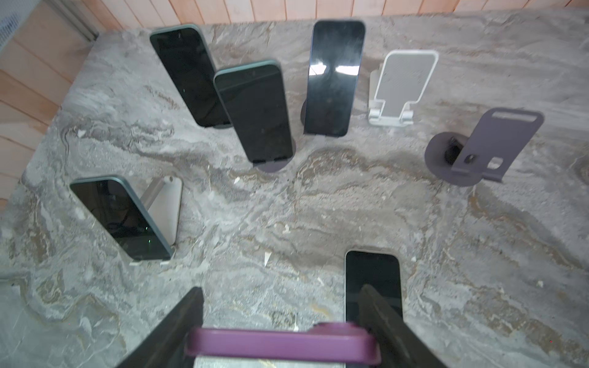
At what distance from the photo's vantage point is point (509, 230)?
0.276 metres

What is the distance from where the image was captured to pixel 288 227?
319mm

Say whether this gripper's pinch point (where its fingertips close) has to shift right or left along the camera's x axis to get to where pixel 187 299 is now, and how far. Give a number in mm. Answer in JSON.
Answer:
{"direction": "left", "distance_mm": 36}

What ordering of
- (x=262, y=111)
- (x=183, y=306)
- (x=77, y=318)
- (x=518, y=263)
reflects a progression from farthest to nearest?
1. (x=77, y=318)
2. (x=518, y=263)
3. (x=262, y=111)
4. (x=183, y=306)

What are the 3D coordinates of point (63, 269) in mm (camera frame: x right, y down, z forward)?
(-374, 145, 355)

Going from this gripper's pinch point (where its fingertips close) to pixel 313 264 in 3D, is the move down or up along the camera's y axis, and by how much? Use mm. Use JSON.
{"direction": "down", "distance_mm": 63}

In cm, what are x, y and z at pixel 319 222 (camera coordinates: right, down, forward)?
(6.0, 6.1, 31.5)

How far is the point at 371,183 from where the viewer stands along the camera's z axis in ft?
1.060

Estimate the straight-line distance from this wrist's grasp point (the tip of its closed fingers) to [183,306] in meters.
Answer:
0.039

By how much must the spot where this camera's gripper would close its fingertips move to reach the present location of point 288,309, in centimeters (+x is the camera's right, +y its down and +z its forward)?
(1.2, 11.6, 18.7)

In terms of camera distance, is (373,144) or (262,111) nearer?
(262,111)

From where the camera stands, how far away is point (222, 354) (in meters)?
0.070

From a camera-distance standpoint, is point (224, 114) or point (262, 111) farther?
point (224, 114)

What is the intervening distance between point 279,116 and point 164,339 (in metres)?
0.223

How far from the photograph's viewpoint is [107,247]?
1.165 feet

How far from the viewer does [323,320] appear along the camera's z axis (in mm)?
272

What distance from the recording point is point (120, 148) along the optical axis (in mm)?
422

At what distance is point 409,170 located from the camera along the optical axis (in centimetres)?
32.1

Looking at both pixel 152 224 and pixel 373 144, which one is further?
pixel 373 144

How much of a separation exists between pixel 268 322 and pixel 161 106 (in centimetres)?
43.8

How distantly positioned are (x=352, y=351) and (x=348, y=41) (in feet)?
1.056

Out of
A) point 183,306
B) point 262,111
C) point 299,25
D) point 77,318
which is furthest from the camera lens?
point 299,25

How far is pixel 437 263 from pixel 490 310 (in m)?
0.069

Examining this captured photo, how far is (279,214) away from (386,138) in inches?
8.43

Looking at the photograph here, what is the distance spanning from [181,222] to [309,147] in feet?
0.819

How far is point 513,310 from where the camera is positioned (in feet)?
0.817

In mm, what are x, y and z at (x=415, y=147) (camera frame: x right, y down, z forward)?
(219, -49, 331)
